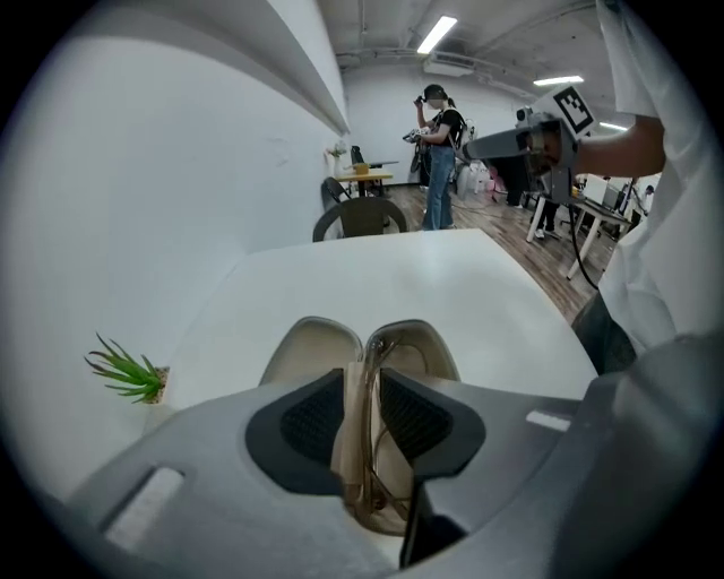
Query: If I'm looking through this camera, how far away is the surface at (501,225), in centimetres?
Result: about 198.5 centimetres
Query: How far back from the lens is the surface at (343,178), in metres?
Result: about 1.459 metres
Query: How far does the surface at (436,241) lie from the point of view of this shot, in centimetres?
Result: about 32.9 centimetres
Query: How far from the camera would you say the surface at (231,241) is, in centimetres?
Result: about 36.1 centimetres
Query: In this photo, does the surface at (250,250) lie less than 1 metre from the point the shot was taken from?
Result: yes
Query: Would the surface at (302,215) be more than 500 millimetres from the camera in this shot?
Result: yes
